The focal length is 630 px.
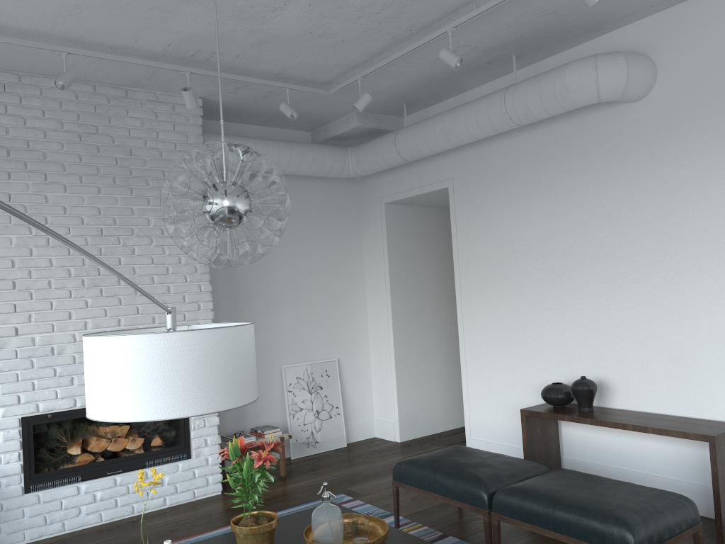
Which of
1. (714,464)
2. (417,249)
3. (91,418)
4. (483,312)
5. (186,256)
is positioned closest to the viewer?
(91,418)

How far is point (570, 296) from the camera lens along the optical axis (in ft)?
15.4

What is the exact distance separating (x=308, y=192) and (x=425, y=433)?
2.79 meters

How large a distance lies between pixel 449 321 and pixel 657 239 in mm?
3024

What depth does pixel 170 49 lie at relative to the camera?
417 cm

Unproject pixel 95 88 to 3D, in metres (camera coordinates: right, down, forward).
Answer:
(-1.99, -1.37, 4.68)

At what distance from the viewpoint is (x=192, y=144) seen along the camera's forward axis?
5.08 meters

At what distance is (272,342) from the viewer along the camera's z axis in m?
6.04

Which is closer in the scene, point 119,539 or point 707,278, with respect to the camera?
point 707,278

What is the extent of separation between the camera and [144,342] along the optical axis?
144cm

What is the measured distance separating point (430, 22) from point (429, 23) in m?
0.01

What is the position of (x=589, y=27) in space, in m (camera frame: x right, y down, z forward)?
(1.54, -1.65, 4.25)

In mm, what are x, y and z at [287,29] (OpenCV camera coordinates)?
(-477, -1533, 3969)

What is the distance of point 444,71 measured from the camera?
4935mm

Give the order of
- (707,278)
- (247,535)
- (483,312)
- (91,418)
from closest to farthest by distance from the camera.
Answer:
(91,418) → (247,535) → (707,278) → (483,312)

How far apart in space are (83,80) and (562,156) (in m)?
3.59

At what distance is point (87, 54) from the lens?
3971 mm

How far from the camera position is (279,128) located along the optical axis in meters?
6.25

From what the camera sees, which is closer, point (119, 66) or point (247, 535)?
point (247, 535)

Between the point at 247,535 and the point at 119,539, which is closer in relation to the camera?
the point at 247,535

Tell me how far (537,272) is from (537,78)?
1.47 metres

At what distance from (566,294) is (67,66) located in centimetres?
392

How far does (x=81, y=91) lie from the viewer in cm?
461
